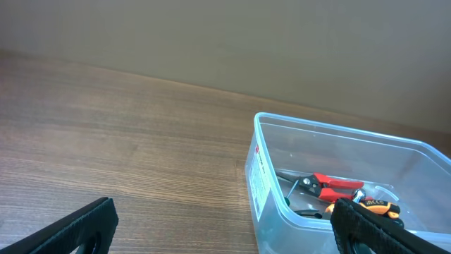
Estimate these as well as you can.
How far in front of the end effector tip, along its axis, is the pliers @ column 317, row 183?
21.7 cm along the approach axis.
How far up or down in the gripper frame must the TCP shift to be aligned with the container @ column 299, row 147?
Move the gripper 11.8 cm down.
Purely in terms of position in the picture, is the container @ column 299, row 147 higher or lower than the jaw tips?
The container @ column 299, row 147 is higher in the picture.
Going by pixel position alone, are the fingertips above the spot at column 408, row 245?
Yes.
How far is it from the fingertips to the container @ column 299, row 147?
Something like 29.8 cm.
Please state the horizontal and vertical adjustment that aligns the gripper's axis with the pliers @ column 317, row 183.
The gripper should go 14.6 cm to the right and 16.8 cm down.
